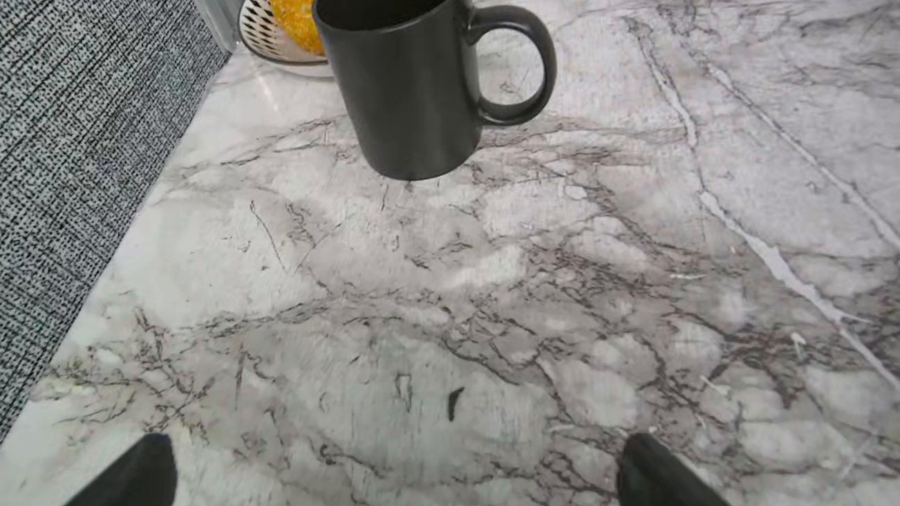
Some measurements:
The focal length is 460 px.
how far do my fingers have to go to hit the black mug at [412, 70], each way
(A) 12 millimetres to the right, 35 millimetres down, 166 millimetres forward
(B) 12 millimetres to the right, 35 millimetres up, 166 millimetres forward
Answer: B
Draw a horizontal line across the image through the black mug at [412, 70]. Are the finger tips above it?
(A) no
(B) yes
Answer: A
